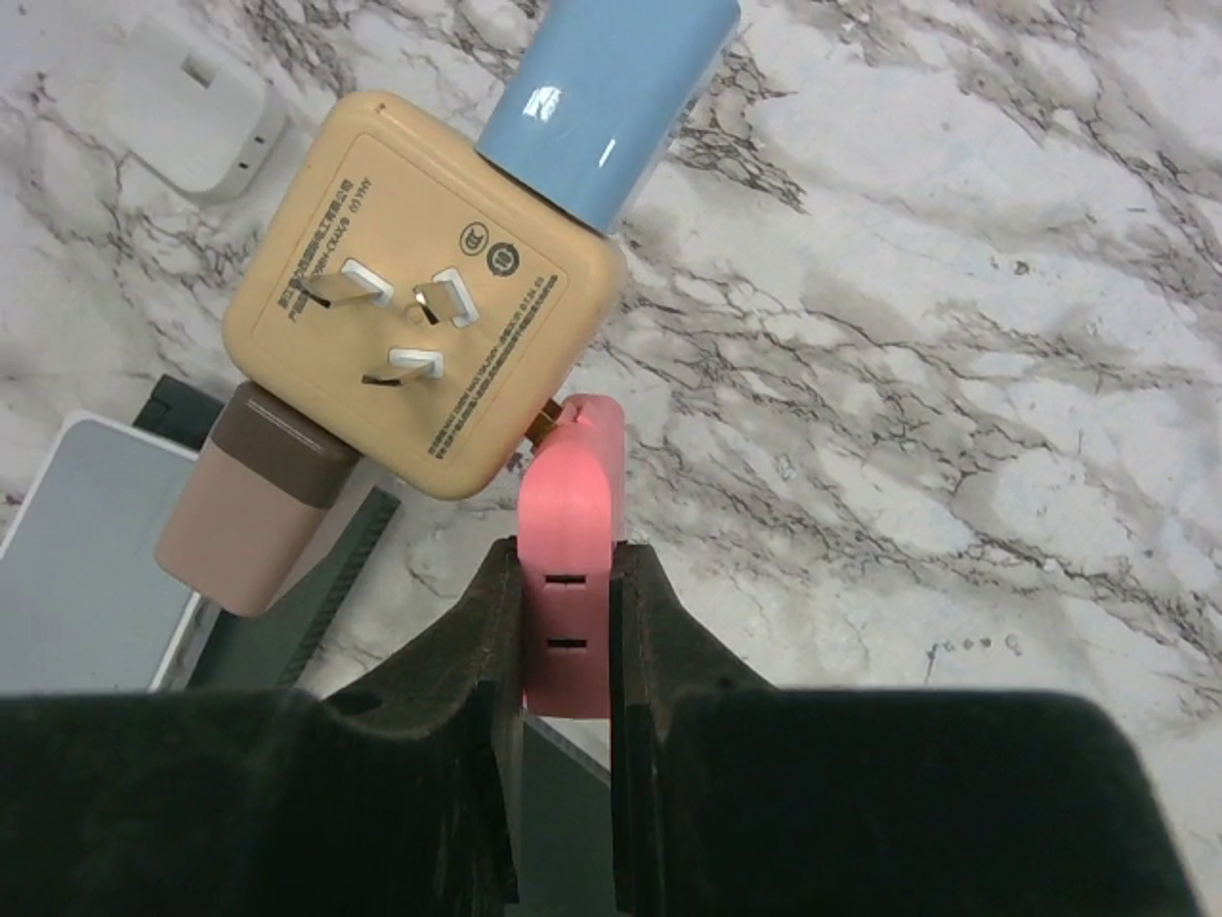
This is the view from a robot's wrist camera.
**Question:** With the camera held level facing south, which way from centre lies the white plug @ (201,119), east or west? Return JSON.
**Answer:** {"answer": "east"}

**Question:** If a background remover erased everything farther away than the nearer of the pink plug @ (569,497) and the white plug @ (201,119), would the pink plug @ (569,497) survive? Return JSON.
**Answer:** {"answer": "yes"}

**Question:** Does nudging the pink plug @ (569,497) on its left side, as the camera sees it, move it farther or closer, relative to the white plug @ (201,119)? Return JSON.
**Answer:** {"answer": "farther"}

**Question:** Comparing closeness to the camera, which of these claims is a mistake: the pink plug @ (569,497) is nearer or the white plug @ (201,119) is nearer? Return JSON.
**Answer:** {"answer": "the white plug is nearer"}

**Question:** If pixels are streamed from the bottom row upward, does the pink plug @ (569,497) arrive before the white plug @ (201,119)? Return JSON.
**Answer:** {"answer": "yes"}

